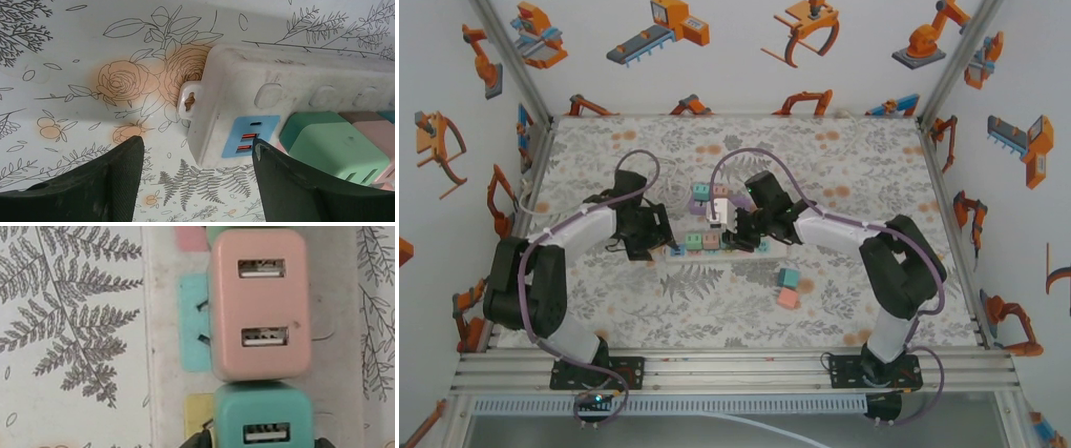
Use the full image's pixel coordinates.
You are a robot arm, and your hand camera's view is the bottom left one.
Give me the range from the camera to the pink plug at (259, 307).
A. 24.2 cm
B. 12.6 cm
B
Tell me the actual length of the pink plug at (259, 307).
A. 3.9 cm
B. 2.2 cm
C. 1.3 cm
A
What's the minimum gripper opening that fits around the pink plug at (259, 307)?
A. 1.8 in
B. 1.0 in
B
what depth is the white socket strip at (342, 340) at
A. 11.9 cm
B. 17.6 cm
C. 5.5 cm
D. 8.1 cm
B
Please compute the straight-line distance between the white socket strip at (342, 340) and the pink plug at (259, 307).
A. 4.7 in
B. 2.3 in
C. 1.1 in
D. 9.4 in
B
